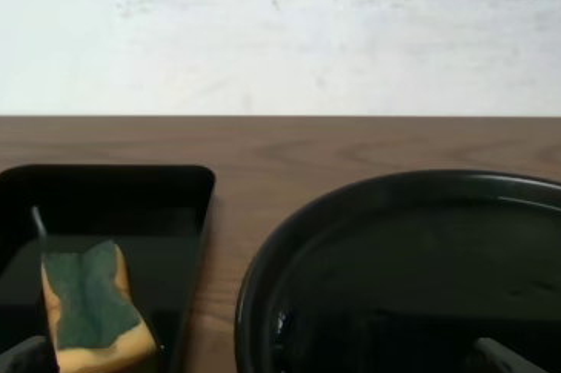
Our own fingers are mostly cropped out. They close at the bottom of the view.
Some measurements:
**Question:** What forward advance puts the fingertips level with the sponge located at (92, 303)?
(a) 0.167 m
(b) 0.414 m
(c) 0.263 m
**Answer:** (a) 0.167 m

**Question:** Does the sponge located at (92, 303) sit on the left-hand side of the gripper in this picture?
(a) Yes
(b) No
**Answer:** (a) Yes

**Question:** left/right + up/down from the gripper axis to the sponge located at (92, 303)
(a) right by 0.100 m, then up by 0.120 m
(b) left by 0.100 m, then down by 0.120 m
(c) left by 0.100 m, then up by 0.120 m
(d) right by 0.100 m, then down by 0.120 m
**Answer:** (b) left by 0.100 m, then down by 0.120 m

